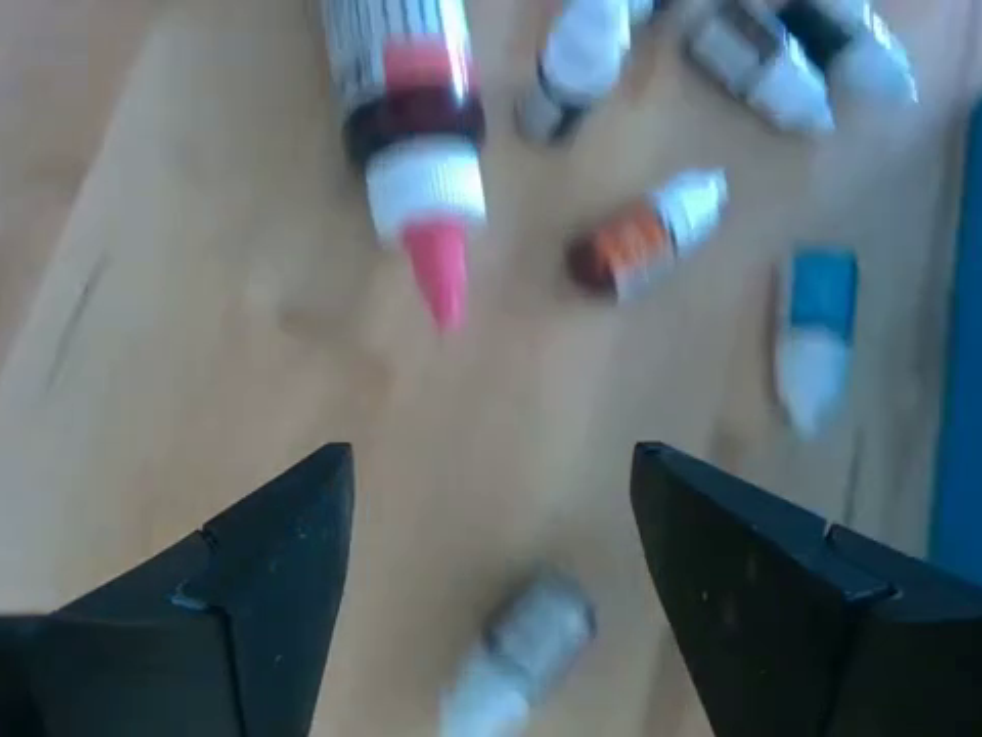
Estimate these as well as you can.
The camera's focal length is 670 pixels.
Given the wrist camera frame, should the end effector be moved up or down to point directly at the pale vial at x=510, y=639? Down
